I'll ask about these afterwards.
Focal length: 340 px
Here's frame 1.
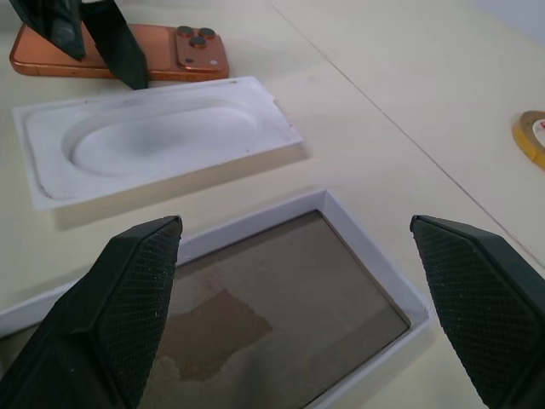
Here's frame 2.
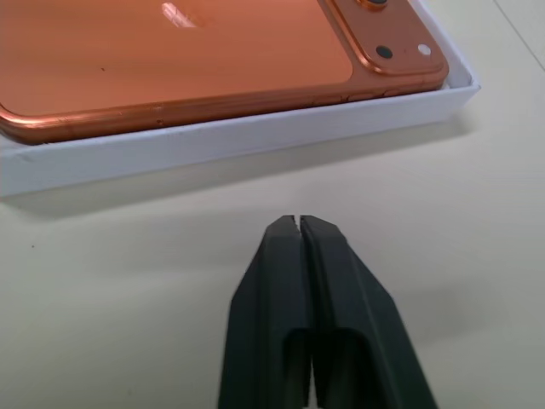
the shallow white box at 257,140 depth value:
12cm
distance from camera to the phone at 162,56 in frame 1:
28cm
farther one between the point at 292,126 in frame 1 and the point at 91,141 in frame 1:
The point at 292,126 in frame 1
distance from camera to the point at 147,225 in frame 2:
11cm
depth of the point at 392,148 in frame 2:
15cm
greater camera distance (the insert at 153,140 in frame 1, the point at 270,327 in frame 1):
The insert at 153,140 in frame 1
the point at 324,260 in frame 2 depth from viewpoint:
7cm
